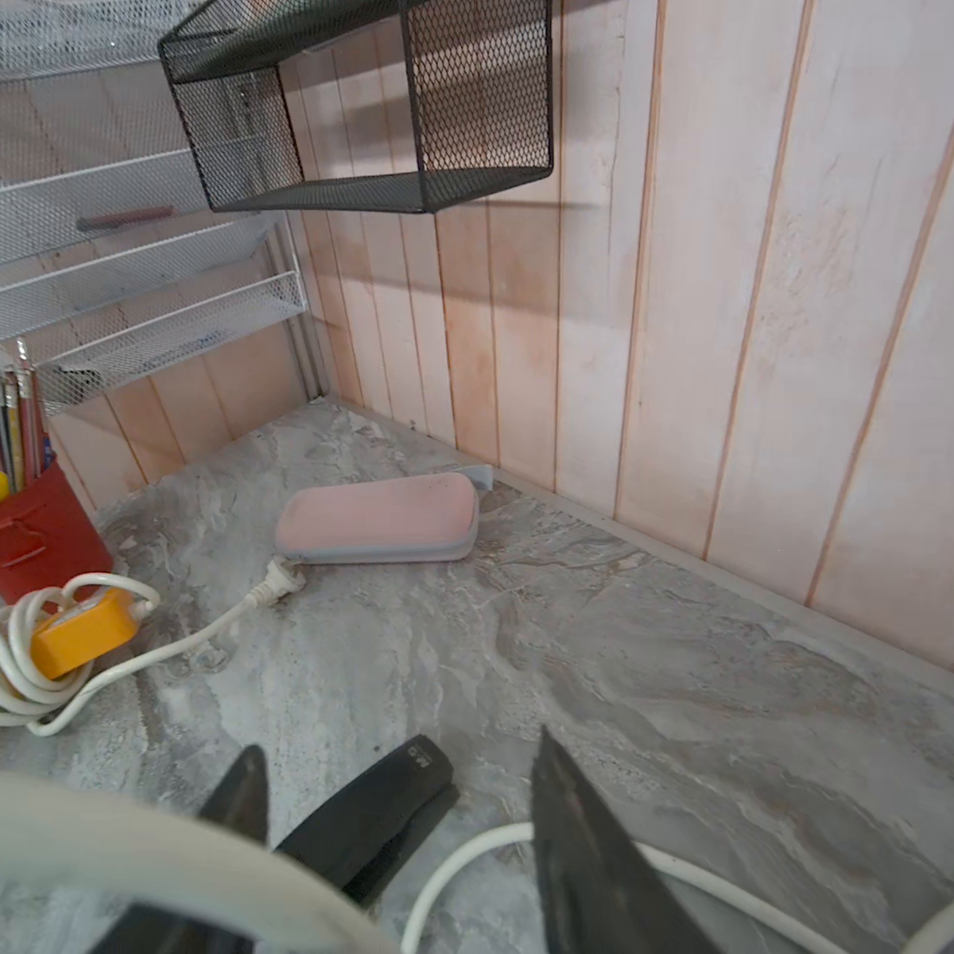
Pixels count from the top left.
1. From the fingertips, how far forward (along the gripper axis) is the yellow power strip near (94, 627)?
Measured along the approach axis, the fingertips are short of the yellow power strip near (94, 627) by 0.227 meters.
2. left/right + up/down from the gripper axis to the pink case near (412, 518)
To center the pink case near (412, 518) on the tool axis, the gripper moves 0.002 meters right and 0.140 meters down.
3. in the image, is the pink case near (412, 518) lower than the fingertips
No.
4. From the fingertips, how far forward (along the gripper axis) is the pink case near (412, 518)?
Measured along the approach axis, the fingertips are short of the pink case near (412, 518) by 0.312 meters.
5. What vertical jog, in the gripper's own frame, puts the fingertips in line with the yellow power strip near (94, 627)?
The TCP, moving up or down in gripper coordinates to center on the yellow power strip near (94, 627), needs to go 0.174 meters down.
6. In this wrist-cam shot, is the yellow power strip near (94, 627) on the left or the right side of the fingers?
Aligning the TCP with the yellow power strip near (94, 627) requires a shift to the left.
